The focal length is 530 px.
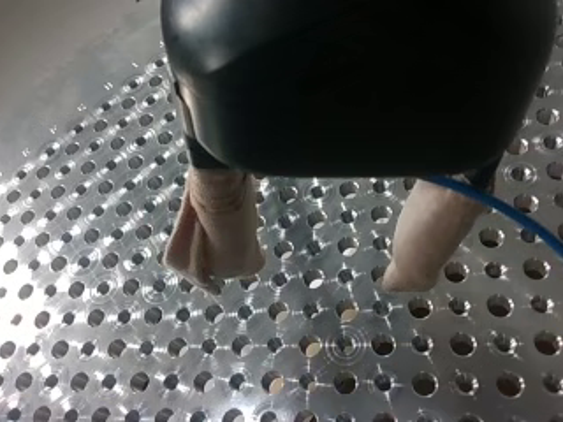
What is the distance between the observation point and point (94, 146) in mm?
298

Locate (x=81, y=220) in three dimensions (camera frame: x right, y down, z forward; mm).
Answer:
(-100, 5, 273)

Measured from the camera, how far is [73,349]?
9.32 inches

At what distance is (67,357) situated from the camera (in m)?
0.23

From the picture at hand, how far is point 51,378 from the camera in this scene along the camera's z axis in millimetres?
232

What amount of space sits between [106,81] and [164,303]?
156 millimetres

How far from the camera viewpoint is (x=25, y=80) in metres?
0.36

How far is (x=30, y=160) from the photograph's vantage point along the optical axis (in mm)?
307

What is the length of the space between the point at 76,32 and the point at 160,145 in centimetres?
14.9

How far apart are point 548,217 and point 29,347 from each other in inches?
8.95

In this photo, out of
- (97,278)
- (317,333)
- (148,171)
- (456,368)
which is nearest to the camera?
(456,368)

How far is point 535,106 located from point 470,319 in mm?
102

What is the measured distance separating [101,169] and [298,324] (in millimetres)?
144

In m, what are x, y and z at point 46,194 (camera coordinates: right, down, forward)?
(-0.125, -0.009, 0.290)

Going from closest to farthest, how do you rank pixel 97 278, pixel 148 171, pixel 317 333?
pixel 317 333 → pixel 97 278 → pixel 148 171

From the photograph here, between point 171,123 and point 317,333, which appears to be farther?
point 171,123

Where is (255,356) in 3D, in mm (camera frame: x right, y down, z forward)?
(-10, 57, 210)

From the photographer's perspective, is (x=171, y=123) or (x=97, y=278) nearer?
(x=97, y=278)

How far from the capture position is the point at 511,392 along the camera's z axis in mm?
176

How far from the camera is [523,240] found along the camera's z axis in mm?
202

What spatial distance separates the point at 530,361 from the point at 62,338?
0.632ft

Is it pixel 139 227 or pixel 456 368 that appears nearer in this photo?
pixel 456 368

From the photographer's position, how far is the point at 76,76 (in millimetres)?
334
